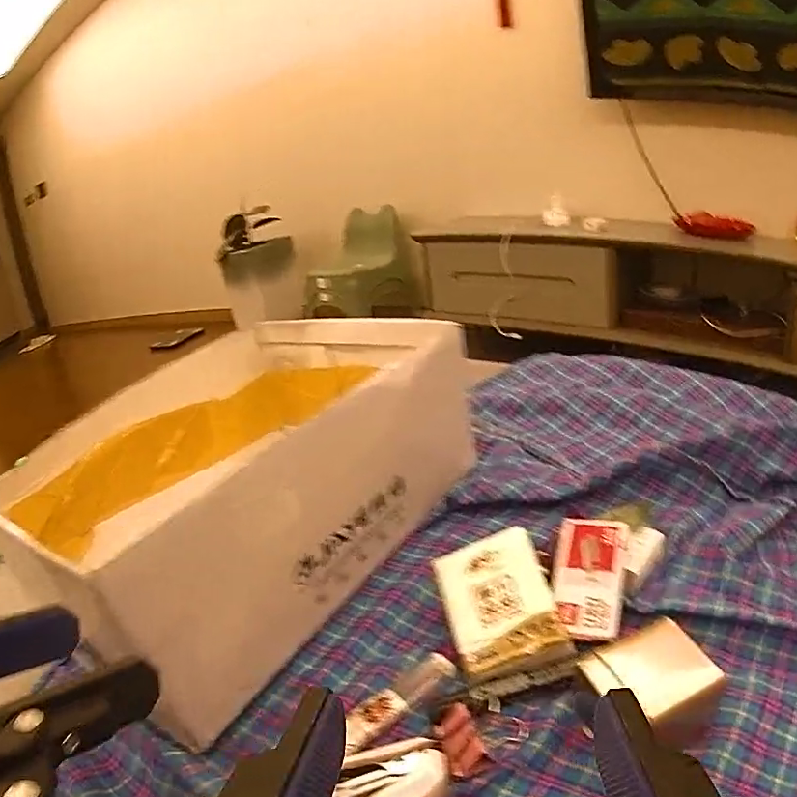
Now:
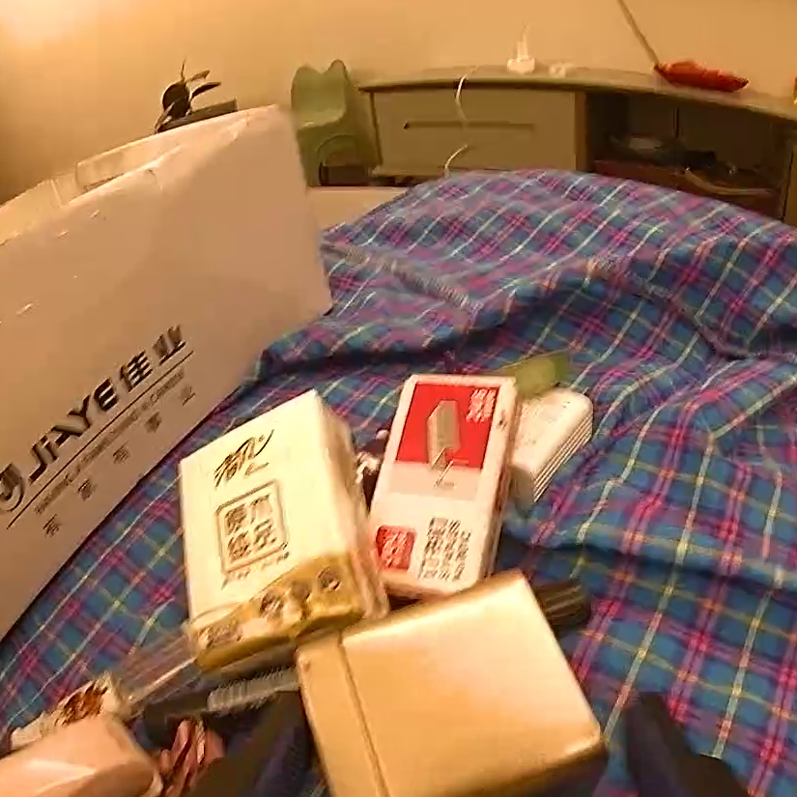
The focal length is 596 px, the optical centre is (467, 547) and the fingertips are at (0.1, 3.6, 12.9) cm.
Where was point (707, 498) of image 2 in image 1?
[730, 585]
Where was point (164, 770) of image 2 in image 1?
[438, 737]
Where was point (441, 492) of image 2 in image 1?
[591, 583]
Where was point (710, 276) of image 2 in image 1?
[728, 450]
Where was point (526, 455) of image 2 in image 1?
[632, 564]
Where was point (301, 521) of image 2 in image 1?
[529, 595]
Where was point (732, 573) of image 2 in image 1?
[746, 621]
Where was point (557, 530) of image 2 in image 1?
[652, 604]
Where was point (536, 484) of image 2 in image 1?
[637, 580]
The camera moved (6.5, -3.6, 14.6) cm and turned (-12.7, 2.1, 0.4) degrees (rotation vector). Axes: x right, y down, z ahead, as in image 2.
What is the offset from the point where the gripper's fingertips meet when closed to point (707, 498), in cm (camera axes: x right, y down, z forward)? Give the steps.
In image 1: (730, 585)
Lens distortion: too large to triangulate
Depth ≈ 18.9 cm
Right of the camera ≈ 8.1 cm
Down from the camera ≈ -1.7 cm
From the fingertips = (right, down, depth) - fingertips = (8.1, -1.7, 18.9) - (0.1, 3.6, 12.9) = (8.0, -5.3, 6.0) cm
Between the fingers? no
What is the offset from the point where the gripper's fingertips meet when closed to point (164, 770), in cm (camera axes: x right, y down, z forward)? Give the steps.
In image 1: (438, 737)
Lens distortion: too large to triangulate
Depth ≈ 14.6 cm
Right of the camera ≈ -8.7 cm
Down from the camera ≈ 6.4 cm
From the fingertips = (right, down, depth) - fingertips = (-8.7, 6.4, 14.6) - (0.1, 3.6, 12.9) = (-8.8, 2.8, 1.7) cm
Between the fingers? no
